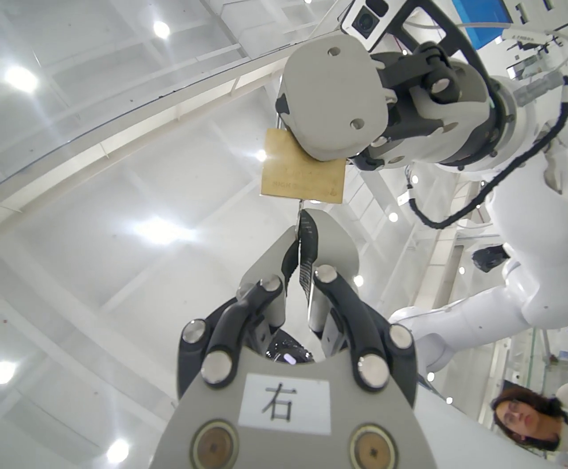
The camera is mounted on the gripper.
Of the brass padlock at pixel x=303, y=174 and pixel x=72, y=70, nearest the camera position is the brass padlock at pixel x=303, y=174.
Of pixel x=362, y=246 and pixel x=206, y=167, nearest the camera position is pixel x=206, y=167.
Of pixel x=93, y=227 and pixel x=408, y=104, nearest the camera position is pixel x=408, y=104.
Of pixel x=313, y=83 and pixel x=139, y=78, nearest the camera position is pixel x=313, y=83.
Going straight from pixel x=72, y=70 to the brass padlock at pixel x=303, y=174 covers 3.84 meters.
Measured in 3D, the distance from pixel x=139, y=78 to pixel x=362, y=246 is 4.49 meters.
